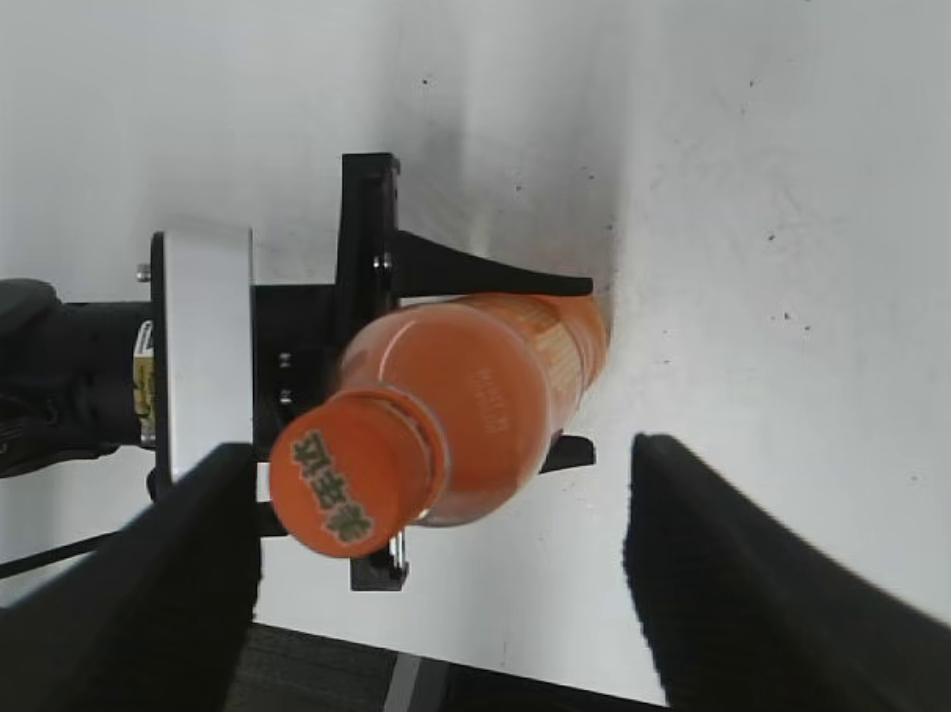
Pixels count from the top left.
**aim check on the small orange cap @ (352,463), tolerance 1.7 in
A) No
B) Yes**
B

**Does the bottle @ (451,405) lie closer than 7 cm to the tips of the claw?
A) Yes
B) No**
A

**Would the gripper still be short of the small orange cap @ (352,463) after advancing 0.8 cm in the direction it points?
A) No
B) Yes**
B

